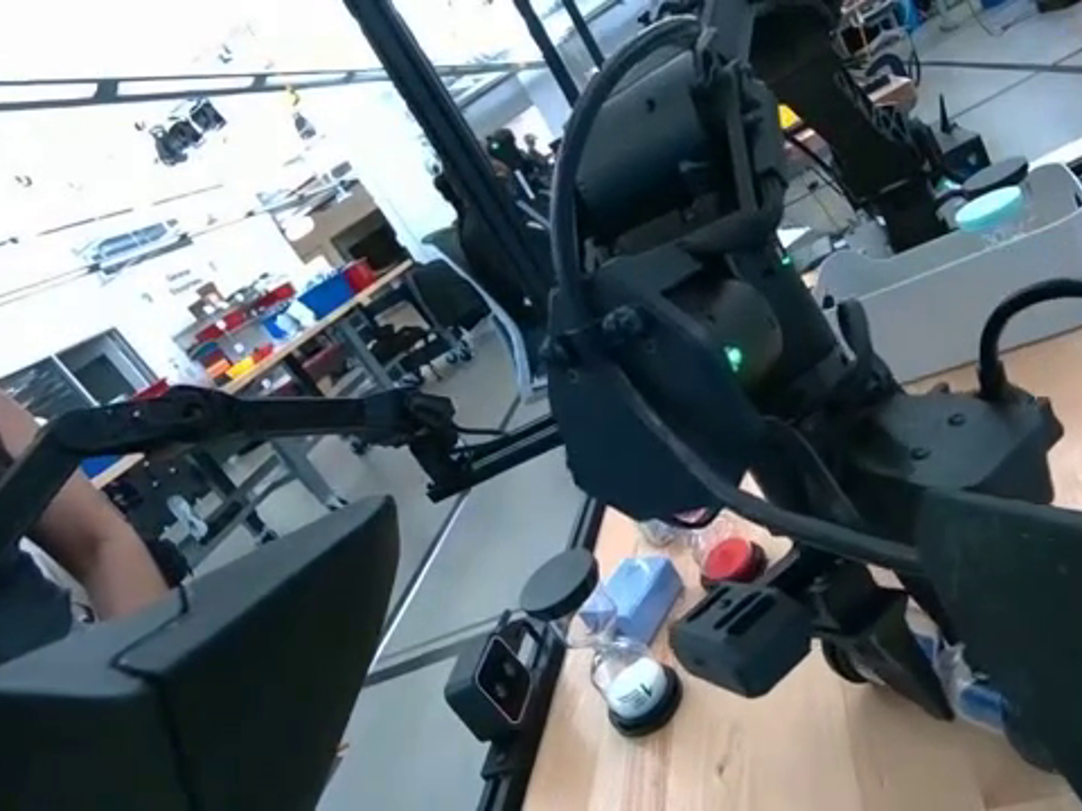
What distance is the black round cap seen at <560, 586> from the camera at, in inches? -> 15.0 in
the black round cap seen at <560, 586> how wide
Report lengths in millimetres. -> 43 mm
